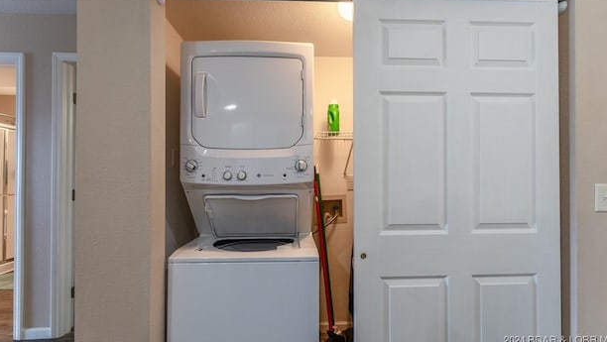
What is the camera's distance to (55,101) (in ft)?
7.71

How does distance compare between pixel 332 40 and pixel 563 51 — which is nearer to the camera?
pixel 563 51

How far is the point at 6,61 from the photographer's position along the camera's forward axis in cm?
234

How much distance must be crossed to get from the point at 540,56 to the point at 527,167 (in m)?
0.52

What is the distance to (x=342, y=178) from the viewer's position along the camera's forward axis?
97.6 inches

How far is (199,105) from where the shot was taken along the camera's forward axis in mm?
1616

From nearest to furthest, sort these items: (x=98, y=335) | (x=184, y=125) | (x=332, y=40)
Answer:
(x=98, y=335)
(x=184, y=125)
(x=332, y=40)

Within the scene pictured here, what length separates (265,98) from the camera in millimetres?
1649

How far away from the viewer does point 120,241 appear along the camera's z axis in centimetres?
134

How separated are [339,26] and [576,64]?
1.24 metres

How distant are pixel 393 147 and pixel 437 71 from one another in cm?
40

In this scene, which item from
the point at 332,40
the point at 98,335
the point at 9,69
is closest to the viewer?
the point at 98,335

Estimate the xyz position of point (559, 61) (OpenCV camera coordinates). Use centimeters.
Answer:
(124, -53, 152)

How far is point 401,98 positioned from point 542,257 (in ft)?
3.24

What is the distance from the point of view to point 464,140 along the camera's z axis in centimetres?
145

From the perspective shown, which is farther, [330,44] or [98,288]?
[330,44]

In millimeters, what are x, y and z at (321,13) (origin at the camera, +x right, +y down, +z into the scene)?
(106, -909, 1822)

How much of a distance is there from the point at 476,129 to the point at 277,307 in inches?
48.7

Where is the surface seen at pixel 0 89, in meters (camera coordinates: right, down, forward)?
(-4.38, -1.18, 4.61)

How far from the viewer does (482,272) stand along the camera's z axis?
145cm

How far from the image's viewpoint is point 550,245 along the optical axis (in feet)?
4.80

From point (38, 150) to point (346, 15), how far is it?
242 cm

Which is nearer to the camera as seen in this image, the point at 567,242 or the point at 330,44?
the point at 567,242
